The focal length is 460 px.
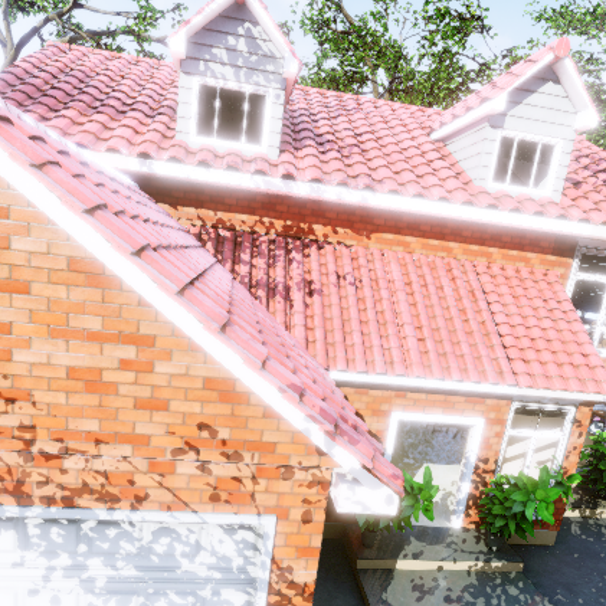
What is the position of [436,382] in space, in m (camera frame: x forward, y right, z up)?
(7.71, 2.26, -1.37)

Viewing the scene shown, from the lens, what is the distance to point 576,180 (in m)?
11.4

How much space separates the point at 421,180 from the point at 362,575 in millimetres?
7532

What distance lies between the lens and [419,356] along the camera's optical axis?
7.89 m

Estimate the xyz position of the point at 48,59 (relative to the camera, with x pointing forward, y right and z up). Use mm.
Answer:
(11595, -6033, 5647)

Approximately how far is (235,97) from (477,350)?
655 centimetres

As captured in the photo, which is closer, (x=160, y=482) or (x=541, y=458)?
(x=160, y=482)

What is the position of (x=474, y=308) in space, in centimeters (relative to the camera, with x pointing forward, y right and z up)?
(914, 335, -17)

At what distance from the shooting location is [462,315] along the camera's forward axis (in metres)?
8.93

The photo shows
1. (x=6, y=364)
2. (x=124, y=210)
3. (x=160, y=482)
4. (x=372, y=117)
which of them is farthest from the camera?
(x=372, y=117)

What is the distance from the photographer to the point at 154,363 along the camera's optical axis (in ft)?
11.3

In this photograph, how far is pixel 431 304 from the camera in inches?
352

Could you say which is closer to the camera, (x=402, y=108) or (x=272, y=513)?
(x=272, y=513)

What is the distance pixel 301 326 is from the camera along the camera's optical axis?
25.8ft

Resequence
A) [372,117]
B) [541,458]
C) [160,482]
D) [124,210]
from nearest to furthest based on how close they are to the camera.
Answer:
[160,482] < [124,210] < [541,458] < [372,117]

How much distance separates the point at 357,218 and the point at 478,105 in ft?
10.9

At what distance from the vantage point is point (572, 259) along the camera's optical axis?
34.1 feet

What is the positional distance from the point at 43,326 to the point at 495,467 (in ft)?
26.4

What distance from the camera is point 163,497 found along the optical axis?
11.7 feet

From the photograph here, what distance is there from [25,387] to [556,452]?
31.3 feet

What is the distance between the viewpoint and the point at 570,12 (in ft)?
71.3

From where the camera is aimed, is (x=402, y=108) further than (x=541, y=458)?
Yes

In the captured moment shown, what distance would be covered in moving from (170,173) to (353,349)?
4.45 m
